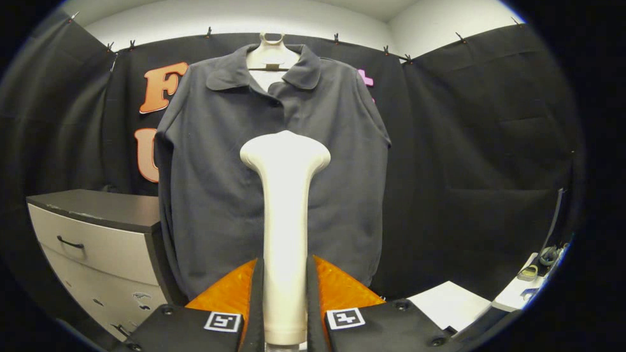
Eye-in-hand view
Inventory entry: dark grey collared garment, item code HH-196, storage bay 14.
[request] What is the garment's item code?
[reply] HH-196
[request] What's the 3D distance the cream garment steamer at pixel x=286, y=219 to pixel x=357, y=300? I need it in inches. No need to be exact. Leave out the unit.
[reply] 3
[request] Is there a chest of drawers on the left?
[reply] Yes, there is a chest of drawers on the left.
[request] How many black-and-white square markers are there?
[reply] There are two black-and-white square markers.
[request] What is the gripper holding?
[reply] It is holding a cream-white object with a long handle and a wide head, like a garment steamer.
